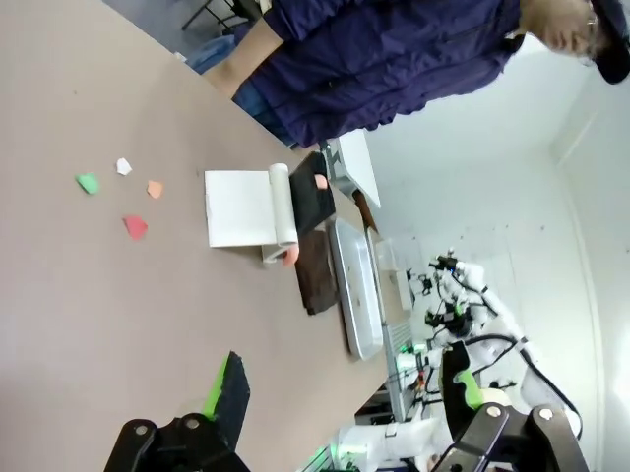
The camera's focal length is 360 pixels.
Depth of the scraps at <155, 189> from the viewer, in millimetres?
=> 354 millimetres.
Tell me the distance from the camera to pixel <362, 239>. Report lengths in millimetres.
=> 1124 millimetres.
Tell me: pixel <522, 287> or pixel <59, 290>, which is nearer the camera?
=> Pixel <59, 290>.
Can you tell me whether pixel <615, 203> or pixel <467, 190> is closer to the camera?
=> Pixel <615, 203>.
Between the scraps at <155, 189> and pixel <59, 290>, how far is it, in millimetres?
=> 161 millimetres.
How far away from the viewer does pixel <11, 194> sit, in millimetres?
=> 196 millimetres.
How far does the camera sit from pixel <284, 152>, in millimetres?
=> 727 millimetres.
